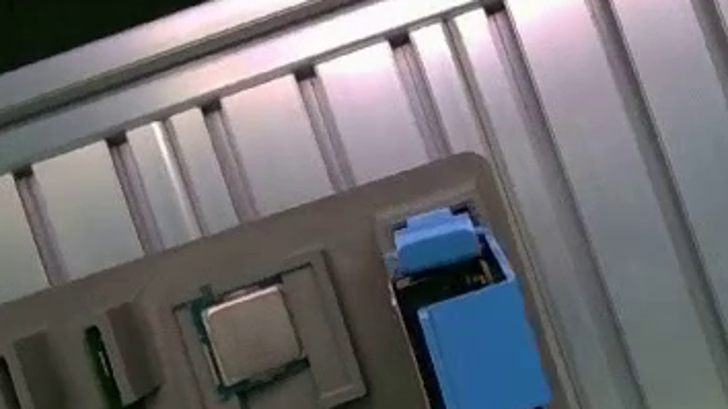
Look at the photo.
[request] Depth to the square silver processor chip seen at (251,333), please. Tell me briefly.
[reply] Measured from the camera, the square silver processor chip seen at (251,333) is 304mm away.
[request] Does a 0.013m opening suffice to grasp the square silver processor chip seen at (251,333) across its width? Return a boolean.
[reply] false
